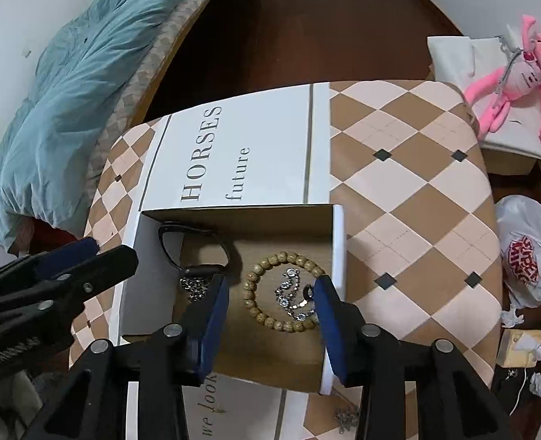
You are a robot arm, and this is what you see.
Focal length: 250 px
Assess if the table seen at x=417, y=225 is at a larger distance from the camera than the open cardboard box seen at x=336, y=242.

Yes.

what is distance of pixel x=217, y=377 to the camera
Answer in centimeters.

21.2

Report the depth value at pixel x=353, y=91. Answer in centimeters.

26.1

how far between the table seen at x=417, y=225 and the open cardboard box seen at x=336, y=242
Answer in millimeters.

102

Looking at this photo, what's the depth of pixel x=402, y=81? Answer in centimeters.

24.3

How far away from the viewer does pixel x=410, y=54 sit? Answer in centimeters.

76.9

